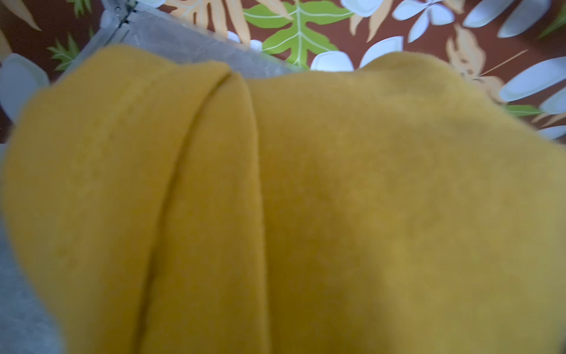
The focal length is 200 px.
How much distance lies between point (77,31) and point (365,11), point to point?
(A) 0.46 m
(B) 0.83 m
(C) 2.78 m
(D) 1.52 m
(A) 0.46 m
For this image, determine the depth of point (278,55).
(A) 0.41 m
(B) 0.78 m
(A) 0.41 m
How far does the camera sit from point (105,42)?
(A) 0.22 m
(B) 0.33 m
(B) 0.33 m
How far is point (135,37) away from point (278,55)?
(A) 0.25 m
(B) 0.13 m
(A) 0.25 m
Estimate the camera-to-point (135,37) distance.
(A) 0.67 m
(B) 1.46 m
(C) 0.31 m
(C) 0.31 m
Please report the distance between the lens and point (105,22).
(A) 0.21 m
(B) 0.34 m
(B) 0.34 m
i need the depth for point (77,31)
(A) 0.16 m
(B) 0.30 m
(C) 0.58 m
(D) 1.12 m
(B) 0.30 m
